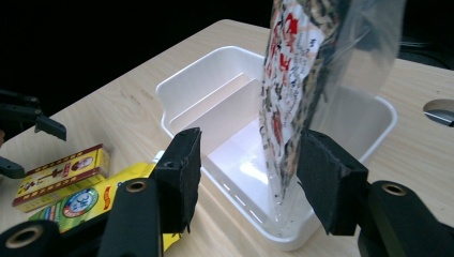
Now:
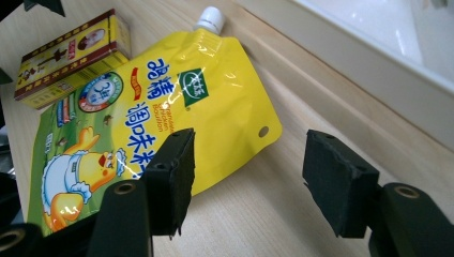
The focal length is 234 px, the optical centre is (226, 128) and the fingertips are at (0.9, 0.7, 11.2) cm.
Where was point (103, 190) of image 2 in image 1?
out of view
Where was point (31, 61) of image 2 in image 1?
[33, 176]
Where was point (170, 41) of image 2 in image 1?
[135, 168]
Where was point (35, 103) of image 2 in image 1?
[26, 208]
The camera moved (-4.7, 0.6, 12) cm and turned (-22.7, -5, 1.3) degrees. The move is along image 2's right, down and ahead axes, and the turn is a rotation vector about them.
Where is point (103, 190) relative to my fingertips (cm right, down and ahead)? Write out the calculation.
Match in image 1: out of view, so can't triangulate
Depth by eye ~ 15.4 cm
Right of the camera = (x - centre x) * depth / focal length = (103 - 226) * 15.4 / 234 = -8.1 cm
Down from the camera = (y - centre y) * depth / focal length = (190 - 128) * 15.4 / 234 = 4.1 cm
Offset = (right, down, depth) - fingertips = (-8.1, 4.1, 15.4) - (0.9, 0.7, 11.2) = (-9.0, 3.4, 4.2) cm
Between the fingers? no
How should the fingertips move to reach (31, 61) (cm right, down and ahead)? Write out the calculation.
Match in image 1: (33, 176)
Lens distortion: small
Corrected for the turn = (33, 176) rotated by (22.7, 5, -1.3) degrees = (66, 86)
Parallax in x = 66 - 31 = 35 px
Pixels from centre = 66 - 226 = -160 px
Depth = (focal length * move right - pixels from centre * move ahead) / parallax = (234 * (-4.7) - (-160) * 12) / 35 = (-1099.8 - (-1920)) / 35 = 820.2 / 35 = 23.4 cm
Right of the camera ~ -19.8 cm
Down from the camera ~ -6.8 cm
Offset = (right, down, depth) - fingertips = (-19.8, -6.8, 23.4) - (0.9, 0.7, 11.2) = (-20.7, -7.5, 12.2) cm
Between the fingers? no
